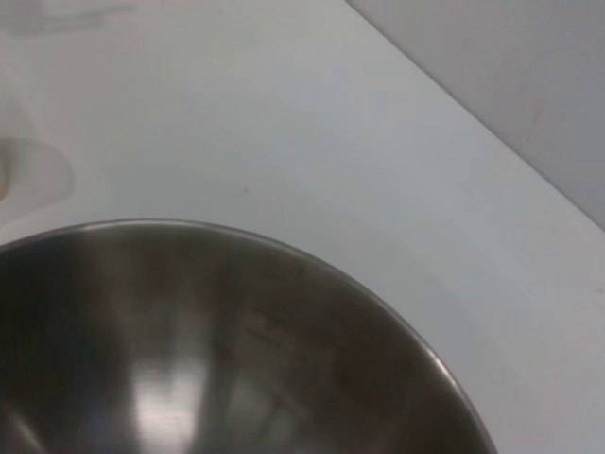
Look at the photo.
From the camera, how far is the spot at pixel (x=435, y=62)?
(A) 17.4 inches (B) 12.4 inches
(A)

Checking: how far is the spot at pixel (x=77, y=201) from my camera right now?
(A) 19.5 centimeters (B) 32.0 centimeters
(B)

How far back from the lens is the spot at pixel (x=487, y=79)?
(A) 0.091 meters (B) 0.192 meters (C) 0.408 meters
(C)

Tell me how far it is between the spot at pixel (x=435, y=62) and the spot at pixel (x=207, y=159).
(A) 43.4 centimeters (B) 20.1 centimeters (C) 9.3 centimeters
(B)

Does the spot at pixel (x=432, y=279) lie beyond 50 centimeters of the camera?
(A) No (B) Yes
(A)

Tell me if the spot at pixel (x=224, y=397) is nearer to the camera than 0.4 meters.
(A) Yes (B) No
(A)

